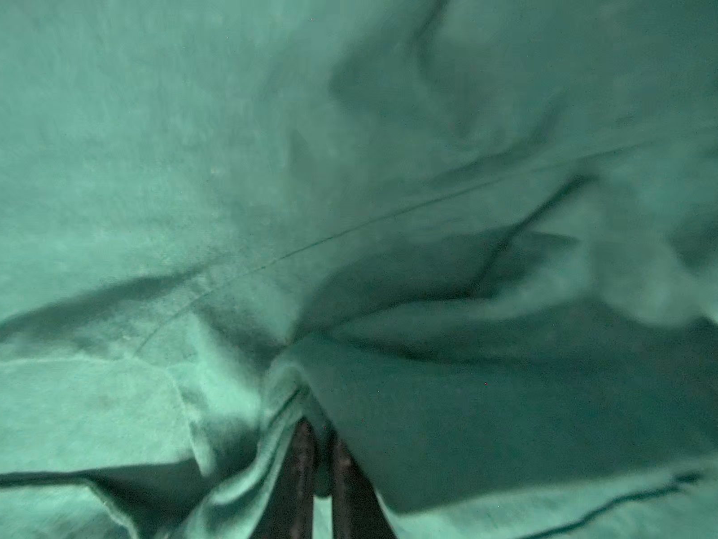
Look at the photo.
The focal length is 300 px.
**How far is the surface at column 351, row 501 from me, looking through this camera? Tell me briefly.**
Roughly 6.5 centimetres from the viewpoint.

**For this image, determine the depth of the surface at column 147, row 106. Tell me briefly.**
Close to 9.4 centimetres.

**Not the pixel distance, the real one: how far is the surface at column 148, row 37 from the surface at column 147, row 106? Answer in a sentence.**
I'd say 2.0 centimetres.

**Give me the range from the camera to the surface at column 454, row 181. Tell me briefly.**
11.0 centimetres.

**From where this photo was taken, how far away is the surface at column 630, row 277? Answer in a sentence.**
The surface at column 630, row 277 sits about 12.1 centimetres away.

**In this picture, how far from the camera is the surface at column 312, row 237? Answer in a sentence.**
It's about 10.9 centimetres away.

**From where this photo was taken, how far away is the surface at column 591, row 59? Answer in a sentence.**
It's 10.7 centimetres away.

